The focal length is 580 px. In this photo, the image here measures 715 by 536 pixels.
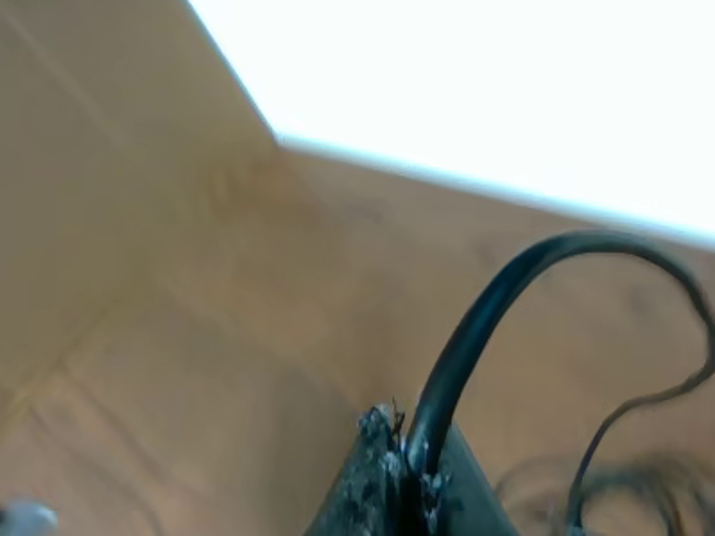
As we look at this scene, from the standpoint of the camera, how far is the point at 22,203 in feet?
2.758

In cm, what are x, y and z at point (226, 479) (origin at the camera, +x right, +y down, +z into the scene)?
(-15.2, 24.7, 69.5)

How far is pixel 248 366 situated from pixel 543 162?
46.4 cm

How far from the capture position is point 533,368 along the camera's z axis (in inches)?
24.39

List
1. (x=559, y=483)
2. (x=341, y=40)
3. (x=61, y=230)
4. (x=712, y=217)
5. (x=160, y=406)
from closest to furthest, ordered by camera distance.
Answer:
(x=559, y=483)
(x=712, y=217)
(x=341, y=40)
(x=160, y=406)
(x=61, y=230)

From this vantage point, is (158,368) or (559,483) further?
(158,368)

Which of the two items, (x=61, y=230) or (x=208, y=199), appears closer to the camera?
(x=61, y=230)

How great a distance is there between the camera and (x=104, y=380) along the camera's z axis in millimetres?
884

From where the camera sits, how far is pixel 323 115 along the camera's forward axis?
0.935 metres

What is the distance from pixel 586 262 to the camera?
66.8cm

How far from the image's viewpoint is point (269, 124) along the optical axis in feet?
3.552

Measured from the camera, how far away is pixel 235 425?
29.01 inches

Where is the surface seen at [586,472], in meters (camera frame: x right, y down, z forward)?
(0.217, 0.193, 0.536)

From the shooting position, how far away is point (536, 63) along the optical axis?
584mm

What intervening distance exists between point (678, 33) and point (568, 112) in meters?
0.154

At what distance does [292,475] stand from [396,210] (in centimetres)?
39.1

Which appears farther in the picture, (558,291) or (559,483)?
(558,291)

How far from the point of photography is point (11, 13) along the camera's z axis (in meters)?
0.764

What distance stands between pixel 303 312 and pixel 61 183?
0.407 metres

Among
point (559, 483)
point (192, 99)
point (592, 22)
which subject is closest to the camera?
point (592, 22)

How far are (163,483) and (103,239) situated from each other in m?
0.405

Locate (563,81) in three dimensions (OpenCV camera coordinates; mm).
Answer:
(213, -192, 581)
